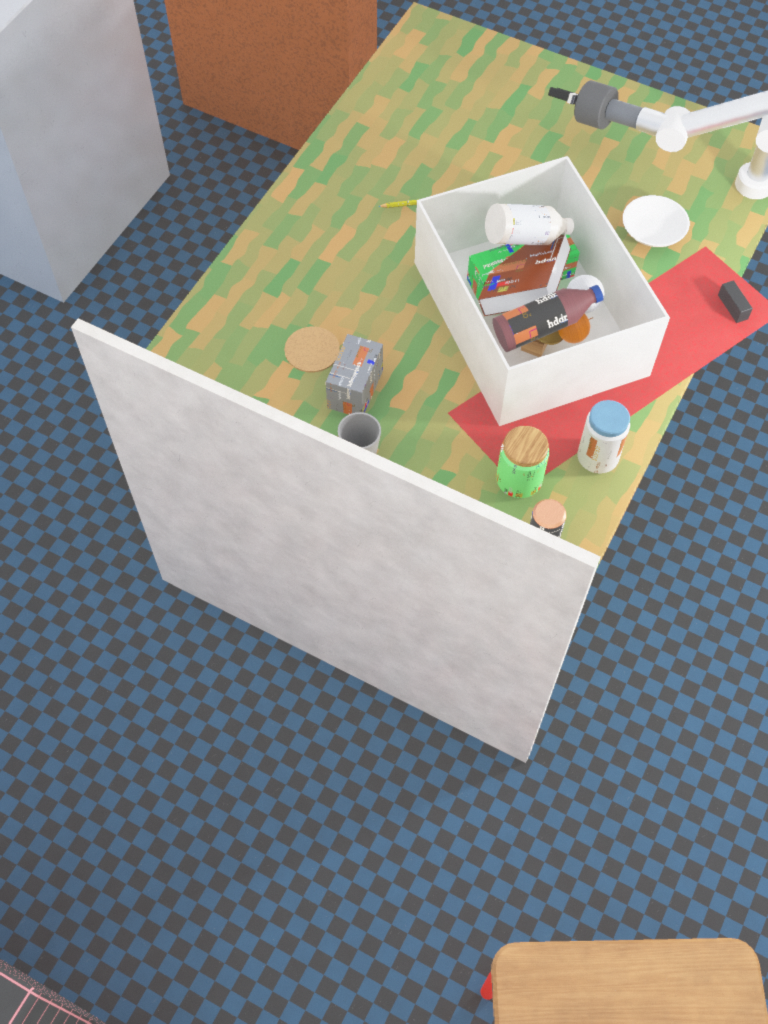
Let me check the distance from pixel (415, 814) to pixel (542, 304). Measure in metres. 1.13 m
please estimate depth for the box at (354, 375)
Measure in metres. 2.10 m
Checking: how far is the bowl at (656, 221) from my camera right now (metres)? 2.37 m
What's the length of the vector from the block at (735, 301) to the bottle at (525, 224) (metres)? 0.43 m
